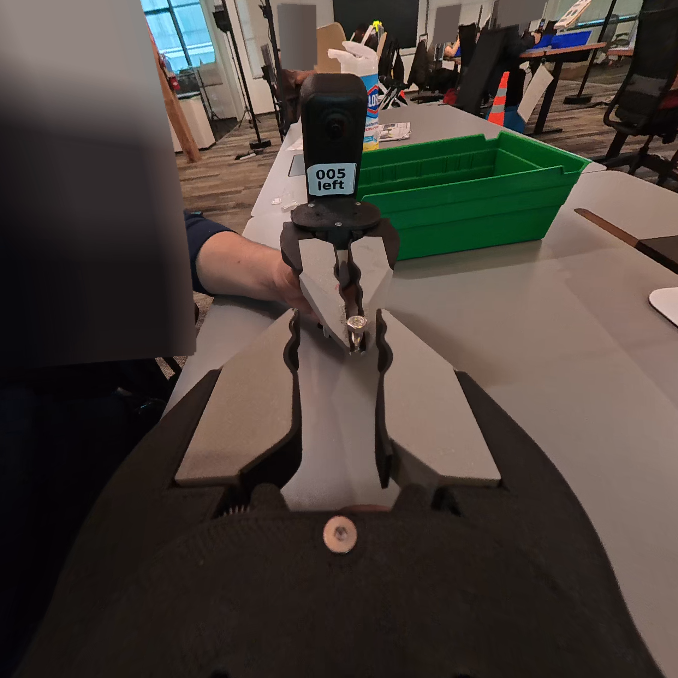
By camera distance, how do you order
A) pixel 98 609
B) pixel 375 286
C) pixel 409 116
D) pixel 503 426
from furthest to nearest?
pixel 409 116, pixel 375 286, pixel 503 426, pixel 98 609

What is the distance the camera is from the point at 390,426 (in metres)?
0.07

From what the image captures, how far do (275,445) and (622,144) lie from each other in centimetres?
392.3

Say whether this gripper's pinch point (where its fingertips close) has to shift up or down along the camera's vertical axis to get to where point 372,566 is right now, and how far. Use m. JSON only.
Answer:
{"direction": "down", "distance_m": 0.051}

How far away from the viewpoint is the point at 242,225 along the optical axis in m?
2.52

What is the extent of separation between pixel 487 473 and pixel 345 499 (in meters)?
0.17

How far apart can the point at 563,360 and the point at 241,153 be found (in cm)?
528.6

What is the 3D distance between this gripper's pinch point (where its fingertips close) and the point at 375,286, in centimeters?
3.8

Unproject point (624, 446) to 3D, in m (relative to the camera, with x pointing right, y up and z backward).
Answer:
(0.210, -0.079, -0.209)

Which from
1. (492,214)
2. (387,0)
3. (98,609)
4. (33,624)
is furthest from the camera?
(387,0)

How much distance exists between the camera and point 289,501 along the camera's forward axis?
0.682ft

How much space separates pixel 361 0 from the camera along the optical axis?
4.47m

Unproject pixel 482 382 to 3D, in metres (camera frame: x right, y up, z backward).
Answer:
(0.132, -0.040, -0.261)

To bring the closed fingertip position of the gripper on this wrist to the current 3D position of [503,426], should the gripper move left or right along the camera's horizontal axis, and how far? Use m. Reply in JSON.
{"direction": "right", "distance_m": 0.044}

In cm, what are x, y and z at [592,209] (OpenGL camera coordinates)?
(41.8, 21.3, -46.9)

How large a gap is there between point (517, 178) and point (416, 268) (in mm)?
155

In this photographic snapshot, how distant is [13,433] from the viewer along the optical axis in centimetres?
22.3

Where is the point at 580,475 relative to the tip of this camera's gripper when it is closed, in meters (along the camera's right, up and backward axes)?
(0.169, -0.110, -0.047)

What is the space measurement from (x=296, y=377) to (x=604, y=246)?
503 millimetres

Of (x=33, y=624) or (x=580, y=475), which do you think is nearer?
(x=580, y=475)

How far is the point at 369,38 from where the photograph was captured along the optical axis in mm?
2912

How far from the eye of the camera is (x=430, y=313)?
1.102ft

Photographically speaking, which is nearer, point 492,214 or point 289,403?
point 289,403

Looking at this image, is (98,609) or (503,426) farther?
(503,426)

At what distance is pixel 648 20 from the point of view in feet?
5.75

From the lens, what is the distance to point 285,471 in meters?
0.07

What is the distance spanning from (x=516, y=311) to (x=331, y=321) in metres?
0.26
